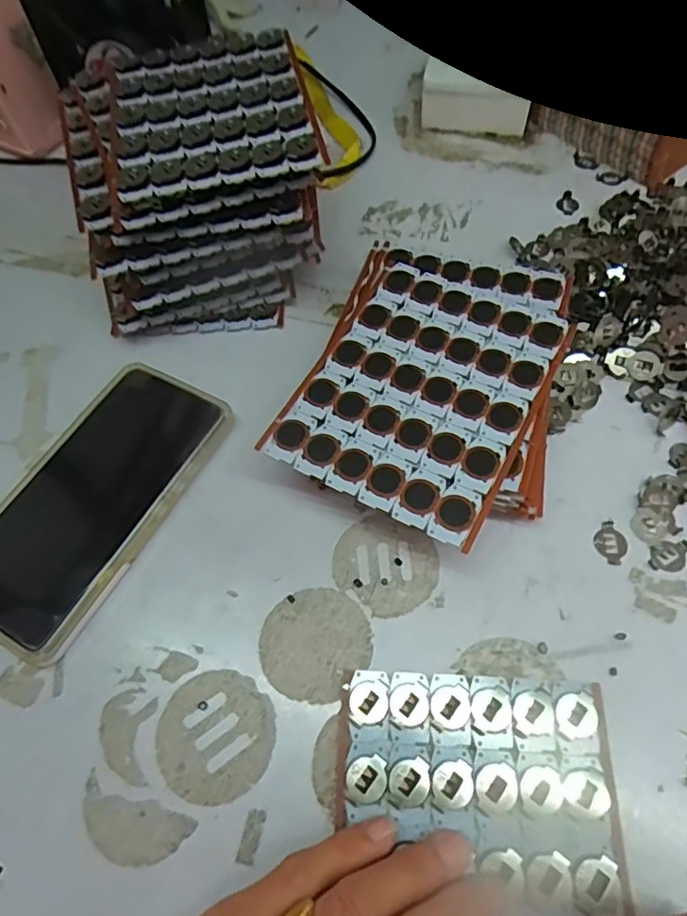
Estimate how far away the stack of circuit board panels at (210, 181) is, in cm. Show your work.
Endpoints: (211, 36), (211, 330)
Physical size ≈ 19.4 cm
Size in the image = 330 - 36 = 294 px
Focal length ≈ 550 px
Depth = focal length · physical size / size in the image = 550 · 19.4 / 294 = 36.3 cm
